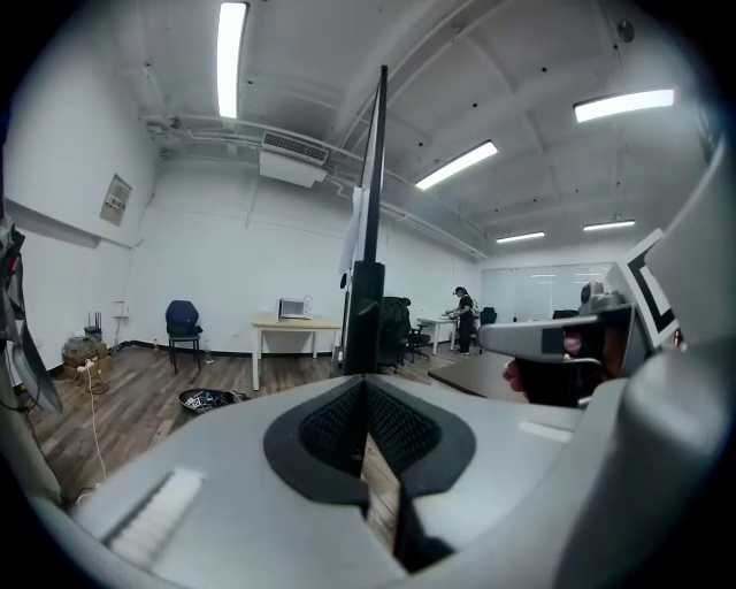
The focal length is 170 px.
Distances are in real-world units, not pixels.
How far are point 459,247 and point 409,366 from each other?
152.29 inches

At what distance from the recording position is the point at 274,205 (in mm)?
2564

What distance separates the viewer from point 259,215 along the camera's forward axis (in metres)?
2.453

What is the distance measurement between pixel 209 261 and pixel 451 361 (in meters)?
4.772

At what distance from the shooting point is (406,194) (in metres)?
3.681

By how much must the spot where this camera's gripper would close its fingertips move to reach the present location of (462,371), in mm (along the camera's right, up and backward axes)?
(571, -417, -784)

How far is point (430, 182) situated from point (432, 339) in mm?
3533

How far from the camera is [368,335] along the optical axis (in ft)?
0.651

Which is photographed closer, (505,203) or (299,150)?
(299,150)

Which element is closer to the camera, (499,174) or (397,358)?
(397,358)

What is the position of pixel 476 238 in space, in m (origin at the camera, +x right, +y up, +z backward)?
(3.839, 1.830, -5.229)

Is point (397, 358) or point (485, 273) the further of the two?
point (485, 273)

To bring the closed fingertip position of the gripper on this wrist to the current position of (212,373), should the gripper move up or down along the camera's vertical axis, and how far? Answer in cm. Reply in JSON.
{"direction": "down", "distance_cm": 100.3}

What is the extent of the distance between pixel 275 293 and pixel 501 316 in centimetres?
625.3

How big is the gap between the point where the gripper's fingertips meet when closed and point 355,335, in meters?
0.090

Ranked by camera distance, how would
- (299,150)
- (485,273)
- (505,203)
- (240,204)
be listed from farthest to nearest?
(485,273), (505,203), (240,204), (299,150)

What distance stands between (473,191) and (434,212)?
1.111 m

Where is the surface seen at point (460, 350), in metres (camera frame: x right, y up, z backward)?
(2.415, -1.486, -3.938)

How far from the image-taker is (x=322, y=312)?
9.971ft

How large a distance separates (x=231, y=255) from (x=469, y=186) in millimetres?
4978

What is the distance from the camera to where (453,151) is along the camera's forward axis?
235.8cm

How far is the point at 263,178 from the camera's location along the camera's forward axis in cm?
242.3

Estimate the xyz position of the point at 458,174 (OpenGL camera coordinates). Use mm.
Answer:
(1964, 2482, -2982)

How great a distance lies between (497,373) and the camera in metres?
0.829

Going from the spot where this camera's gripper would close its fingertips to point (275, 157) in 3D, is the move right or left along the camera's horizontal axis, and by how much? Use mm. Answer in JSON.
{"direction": "left", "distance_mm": 1252}

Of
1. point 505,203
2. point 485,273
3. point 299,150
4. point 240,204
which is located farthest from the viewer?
point 485,273

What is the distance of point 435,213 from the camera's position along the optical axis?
13.686 feet
